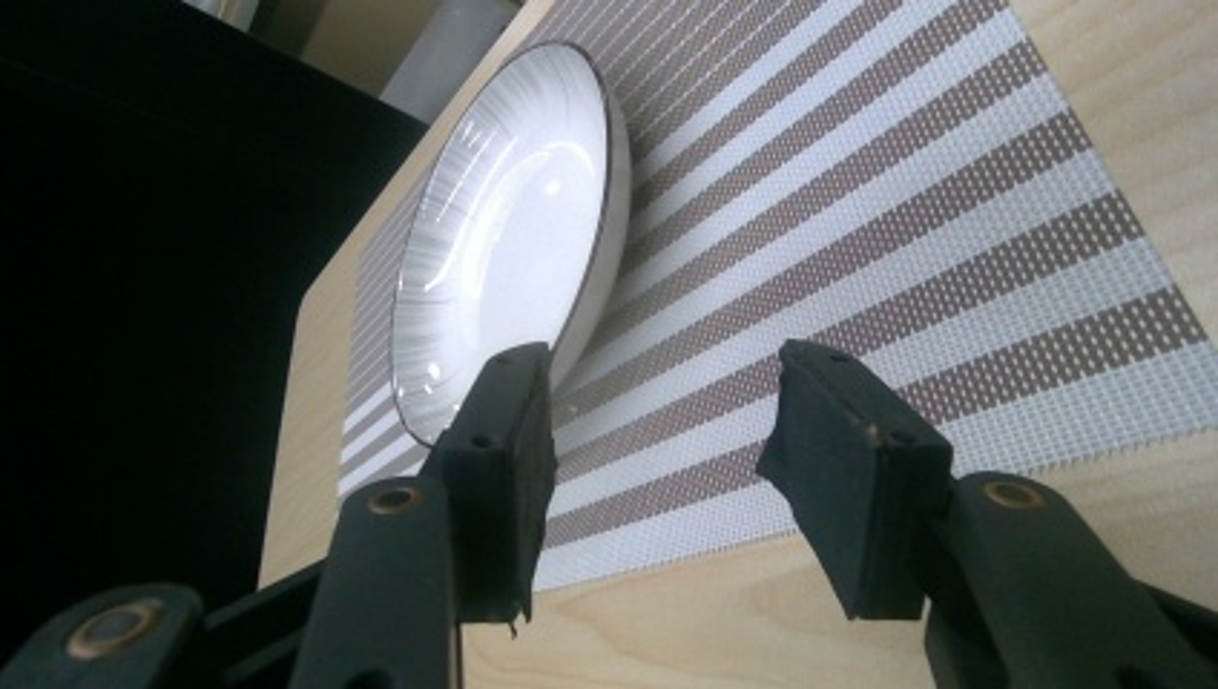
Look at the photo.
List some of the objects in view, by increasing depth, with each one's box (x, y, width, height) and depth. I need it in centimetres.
striped placemat: [339, 0, 879, 589], 16.0 cm
white oval plate: [391, 43, 238, 402], 30.9 cm

